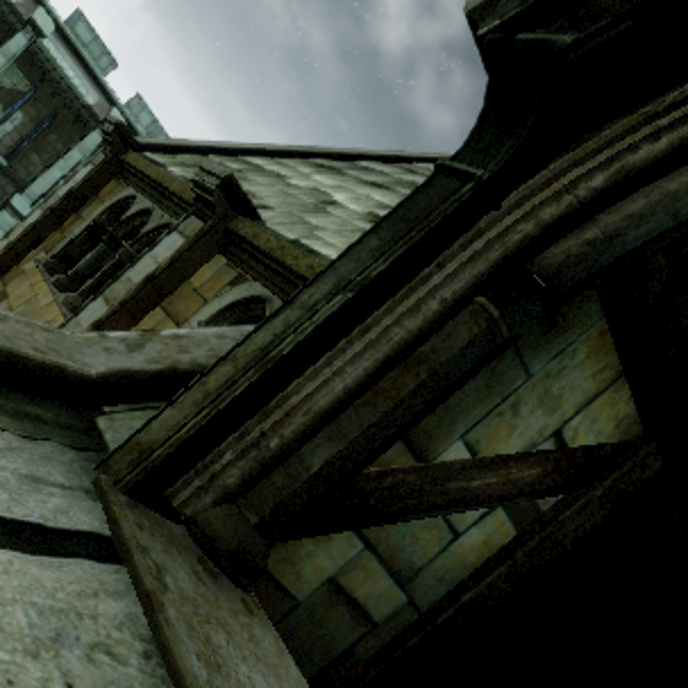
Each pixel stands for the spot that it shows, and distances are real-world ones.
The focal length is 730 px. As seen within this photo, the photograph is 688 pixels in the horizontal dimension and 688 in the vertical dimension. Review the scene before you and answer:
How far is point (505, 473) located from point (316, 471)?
4.43 feet

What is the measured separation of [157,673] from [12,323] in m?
2.18

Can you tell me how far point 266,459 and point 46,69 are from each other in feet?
86.7

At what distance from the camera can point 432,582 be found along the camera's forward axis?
12.7 ft

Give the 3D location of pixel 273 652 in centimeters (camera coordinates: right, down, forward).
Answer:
(-26, 110, 242)

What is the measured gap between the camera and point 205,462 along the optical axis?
279cm

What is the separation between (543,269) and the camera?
9.74ft

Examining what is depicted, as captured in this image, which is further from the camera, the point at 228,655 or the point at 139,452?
the point at 139,452

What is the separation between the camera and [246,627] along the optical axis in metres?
2.43

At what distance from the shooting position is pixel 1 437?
8.83 feet

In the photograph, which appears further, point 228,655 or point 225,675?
point 228,655

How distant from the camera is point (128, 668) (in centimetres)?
180

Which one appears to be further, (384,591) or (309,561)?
(384,591)

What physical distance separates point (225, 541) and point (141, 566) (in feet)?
1.46

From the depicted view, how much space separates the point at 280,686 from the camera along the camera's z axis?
7.25 ft

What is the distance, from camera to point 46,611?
1851mm

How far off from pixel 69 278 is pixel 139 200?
1536 millimetres

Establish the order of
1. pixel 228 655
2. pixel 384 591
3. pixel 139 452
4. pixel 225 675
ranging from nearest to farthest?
pixel 225 675, pixel 228 655, pixel 139 452, pixel 384 591

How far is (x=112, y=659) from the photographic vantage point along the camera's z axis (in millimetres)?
1802

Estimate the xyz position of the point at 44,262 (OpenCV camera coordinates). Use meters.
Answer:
(-4.74, -1.23, 11.14)

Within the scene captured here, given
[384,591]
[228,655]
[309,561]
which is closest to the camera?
[228,655]

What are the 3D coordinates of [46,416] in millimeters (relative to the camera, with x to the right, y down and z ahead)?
(-1346, 331, 3095)

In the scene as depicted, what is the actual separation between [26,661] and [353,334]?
173 centimetres
